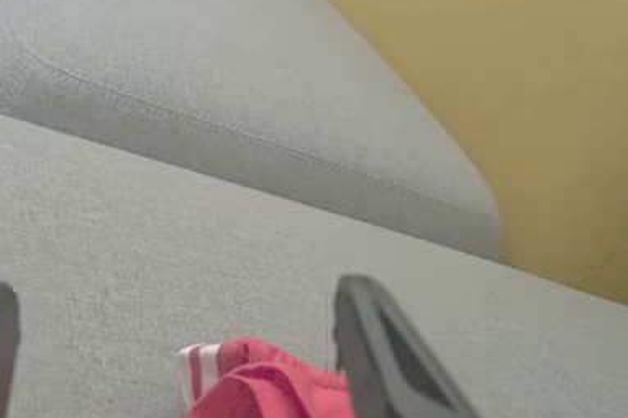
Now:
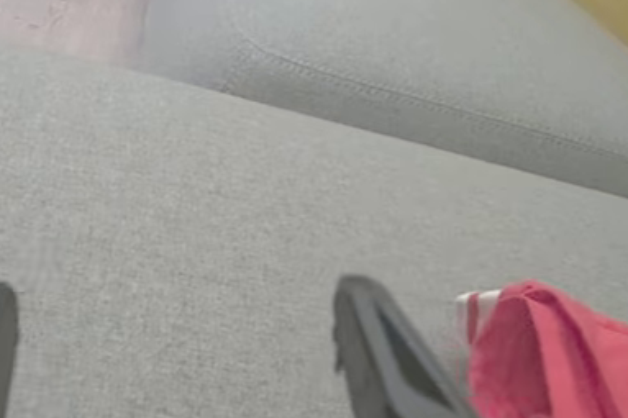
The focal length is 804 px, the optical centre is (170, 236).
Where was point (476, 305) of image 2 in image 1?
[197, 360]
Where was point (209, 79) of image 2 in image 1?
out of view
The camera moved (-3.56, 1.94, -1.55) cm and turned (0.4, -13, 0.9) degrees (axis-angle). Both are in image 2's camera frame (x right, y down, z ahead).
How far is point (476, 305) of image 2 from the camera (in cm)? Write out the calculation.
Same point in image 1: (197, 360)
Lens distortion: small
Corrected for the turn = (197, 360) rotated by (-0.4, 13, -0.9) degrees = (387, 368)
Disparity in x = 387 - 476 = -89 px
Pixels from centre = 387 - 170 = 217 px
Depth = (focal length * move right - pixels from centre * move ahead) / disparity = (804 * (-3.56) - 217 * (-1.55)) / (-89) = (-2862.24 - (-336.35)) / (-89) = -2525.89 / (-89) = 28.4 cm
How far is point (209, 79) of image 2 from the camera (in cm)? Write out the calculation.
Same point in image 1: out of view, so can't triangulate
Depth by eye: about 69.2 cm
